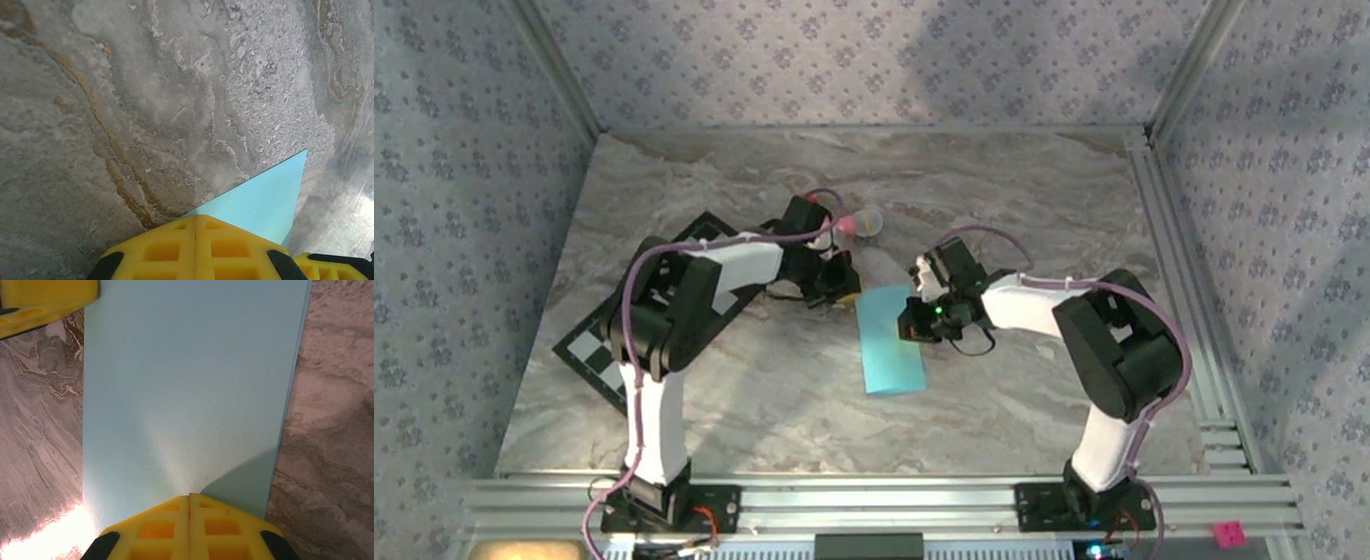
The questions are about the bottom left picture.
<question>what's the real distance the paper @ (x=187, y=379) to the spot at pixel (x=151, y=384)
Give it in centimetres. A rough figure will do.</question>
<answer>2 cm</answer>
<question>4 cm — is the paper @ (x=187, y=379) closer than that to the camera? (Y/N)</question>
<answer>N</answer>
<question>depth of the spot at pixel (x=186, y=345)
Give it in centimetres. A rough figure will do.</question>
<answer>8 cm</answer>
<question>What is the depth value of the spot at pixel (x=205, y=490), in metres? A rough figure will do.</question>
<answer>0.09 m</answer>
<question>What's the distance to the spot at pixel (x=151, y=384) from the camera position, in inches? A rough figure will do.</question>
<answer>4 in</answer>
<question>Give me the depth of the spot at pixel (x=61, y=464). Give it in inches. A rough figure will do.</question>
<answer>6 in</answer>
